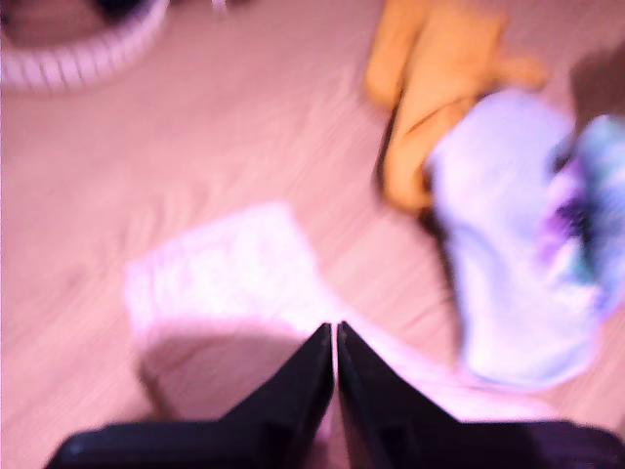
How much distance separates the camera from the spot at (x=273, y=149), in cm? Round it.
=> 32 cm.
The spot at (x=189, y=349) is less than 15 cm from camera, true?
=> No.
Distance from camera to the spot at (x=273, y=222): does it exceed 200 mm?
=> Yes.
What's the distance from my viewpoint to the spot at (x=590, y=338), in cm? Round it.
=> 24 cm.
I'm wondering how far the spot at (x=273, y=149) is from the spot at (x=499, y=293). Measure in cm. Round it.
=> 18 cm.
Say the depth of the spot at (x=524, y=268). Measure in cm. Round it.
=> 25 cm.
